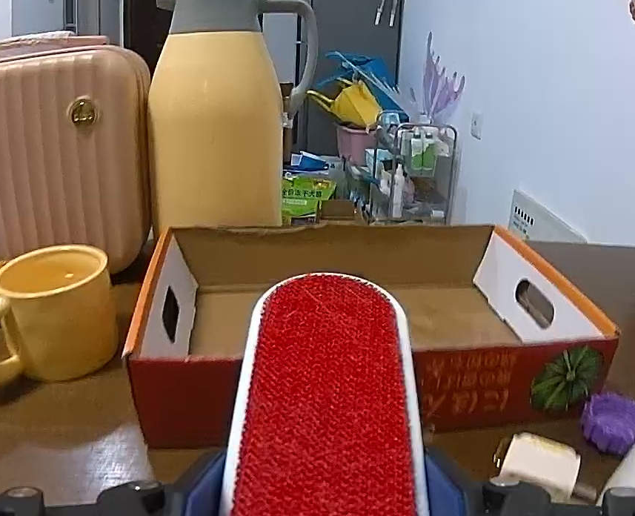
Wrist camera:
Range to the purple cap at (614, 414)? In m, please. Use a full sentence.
From the lens, the purple cap at (614, 414) is about 0.340m away.

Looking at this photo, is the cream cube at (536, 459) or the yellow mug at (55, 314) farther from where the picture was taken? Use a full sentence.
Given the cream cube at (536, 459) and the yellow mug at (55, 314), the farther one from the lens is the yellow mug.

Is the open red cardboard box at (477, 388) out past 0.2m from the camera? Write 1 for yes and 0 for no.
1

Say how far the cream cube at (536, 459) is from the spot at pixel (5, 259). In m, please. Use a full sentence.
The Euclidean distance from the cream cube at (536, 459) to the spot at pixel (5, 259) measures 0.519m.

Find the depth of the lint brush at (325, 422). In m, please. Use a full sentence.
Measured from the camera, the lint brush at (325, 422) is 0.141m away.

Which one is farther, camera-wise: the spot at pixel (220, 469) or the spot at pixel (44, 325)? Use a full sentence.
Checking the spot at pixel (220, 469) against the spot at pixel (44, 325), the farther from the camera turns out to be the spot at pixel (44, 325).

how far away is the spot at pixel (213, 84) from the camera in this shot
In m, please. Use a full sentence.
The camera sees the spot at pixel (213, 84) at a depth of 0.495m.

